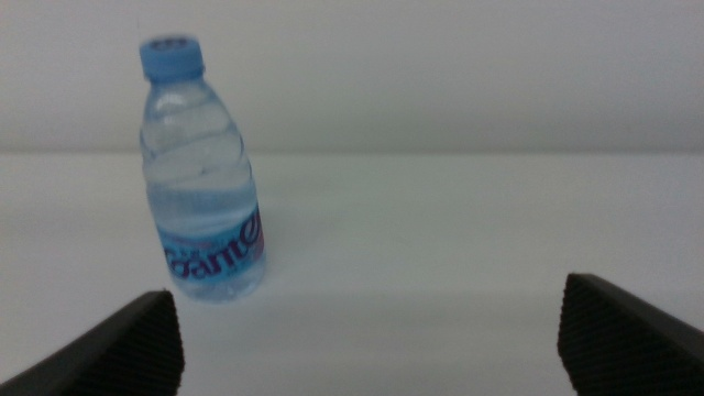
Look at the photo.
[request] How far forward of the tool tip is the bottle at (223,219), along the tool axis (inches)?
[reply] approx. 7.7 in
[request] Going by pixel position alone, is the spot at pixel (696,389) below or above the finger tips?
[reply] below
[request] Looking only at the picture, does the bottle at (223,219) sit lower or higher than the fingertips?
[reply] higher
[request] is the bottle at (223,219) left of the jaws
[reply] yes
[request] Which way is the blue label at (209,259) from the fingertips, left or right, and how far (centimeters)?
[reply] left: 9.9 cm
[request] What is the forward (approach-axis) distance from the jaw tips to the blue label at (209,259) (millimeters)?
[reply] approx. 191 mm
